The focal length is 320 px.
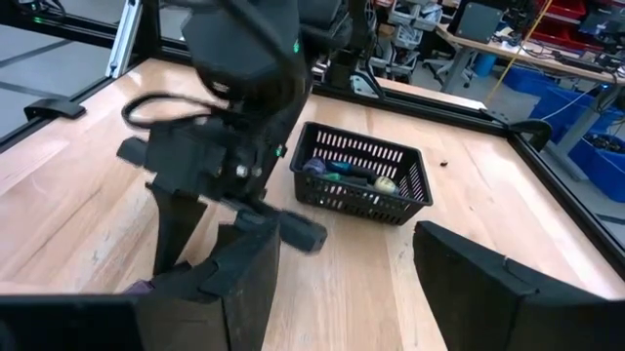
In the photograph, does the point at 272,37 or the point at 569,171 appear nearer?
the point at 272,37

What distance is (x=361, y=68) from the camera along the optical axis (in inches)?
24.19

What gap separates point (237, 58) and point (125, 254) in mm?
202

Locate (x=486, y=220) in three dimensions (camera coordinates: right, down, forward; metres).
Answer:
(0.228, 0.057, 0.413)

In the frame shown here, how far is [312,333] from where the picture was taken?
0.249 m

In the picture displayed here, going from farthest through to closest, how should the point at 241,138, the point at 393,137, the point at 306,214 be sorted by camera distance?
the point at 393,137, the point at 306,214, the point at 241,138

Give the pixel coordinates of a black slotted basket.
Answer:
[361, 180]

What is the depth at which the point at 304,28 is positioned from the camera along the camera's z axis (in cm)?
23.0

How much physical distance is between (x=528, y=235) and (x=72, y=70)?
263.2 cm

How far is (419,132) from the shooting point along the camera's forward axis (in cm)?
57.8

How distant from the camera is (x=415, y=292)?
301 millimetres

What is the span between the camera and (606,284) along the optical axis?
0.365 metres

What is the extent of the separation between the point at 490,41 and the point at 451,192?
2.029 metres

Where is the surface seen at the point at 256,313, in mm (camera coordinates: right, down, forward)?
(-14, 34, 78)

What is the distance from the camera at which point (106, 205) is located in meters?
0.304

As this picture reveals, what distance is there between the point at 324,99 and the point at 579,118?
9.670 ft

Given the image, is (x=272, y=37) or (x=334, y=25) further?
(x=334, y=25)

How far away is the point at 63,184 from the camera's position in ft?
1.022
